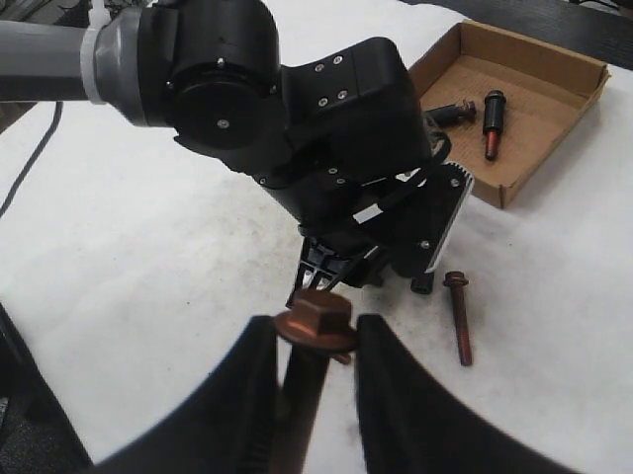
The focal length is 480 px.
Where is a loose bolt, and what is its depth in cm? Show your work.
Location: (458, 317)
Endpoints: (455, 271), (460, 362)
Span in the image = sqrt((460 - 455)**2 + (362 - 271)**2) = 91 px
Actual span ~ 7.3 cm
Depth = focal length * actual span / span in the image = 480 * 7.3 / 91 = 38.5 cm
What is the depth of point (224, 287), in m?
0.49
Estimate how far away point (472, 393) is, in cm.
37.1
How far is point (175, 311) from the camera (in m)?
0.49
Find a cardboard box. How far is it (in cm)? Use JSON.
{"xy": [553, 118], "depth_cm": 46.2}
